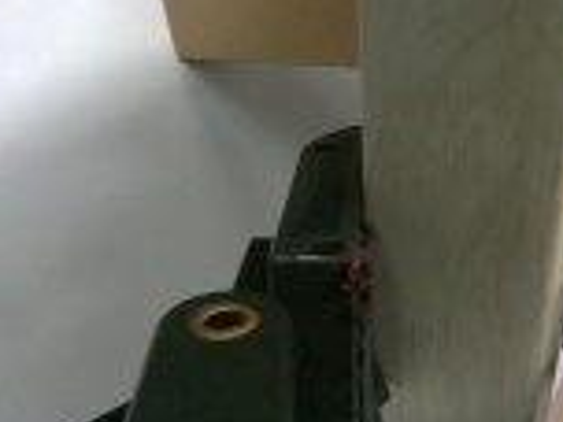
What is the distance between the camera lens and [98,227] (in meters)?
0.222

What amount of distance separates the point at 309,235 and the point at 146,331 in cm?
13.5

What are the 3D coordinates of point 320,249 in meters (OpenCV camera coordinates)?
(0.004, 0.004, 0.079)

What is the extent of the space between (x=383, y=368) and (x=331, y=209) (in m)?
0.019

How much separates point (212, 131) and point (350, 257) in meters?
0.181

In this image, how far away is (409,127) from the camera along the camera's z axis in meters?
0.074

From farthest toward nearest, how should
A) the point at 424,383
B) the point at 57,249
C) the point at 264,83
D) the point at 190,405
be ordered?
the point at 264,83
the point at 57,249
the point at 424,383
the point at 190,405

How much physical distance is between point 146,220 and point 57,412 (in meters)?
0.058

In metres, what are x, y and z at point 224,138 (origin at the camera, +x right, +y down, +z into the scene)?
(-0.017, -0.023, 0.253)

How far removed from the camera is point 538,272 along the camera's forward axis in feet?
0.250

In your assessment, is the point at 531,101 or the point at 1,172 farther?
the point at 1,172

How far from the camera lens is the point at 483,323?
8.2 cm

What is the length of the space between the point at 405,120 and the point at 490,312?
0.022 metres

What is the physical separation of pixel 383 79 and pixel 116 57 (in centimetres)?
20.1

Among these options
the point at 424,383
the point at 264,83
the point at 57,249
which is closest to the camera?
the point at 424,383

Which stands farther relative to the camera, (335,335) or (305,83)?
(305,83)

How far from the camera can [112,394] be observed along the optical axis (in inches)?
7.75

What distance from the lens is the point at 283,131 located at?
0.856 ft

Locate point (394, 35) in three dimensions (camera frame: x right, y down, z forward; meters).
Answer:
(0.010, -0.016, 0.070)

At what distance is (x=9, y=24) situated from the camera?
0.259m

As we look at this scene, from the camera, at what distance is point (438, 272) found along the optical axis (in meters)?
0.081

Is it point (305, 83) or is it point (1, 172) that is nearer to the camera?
point (1, 172)

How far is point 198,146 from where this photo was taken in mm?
248
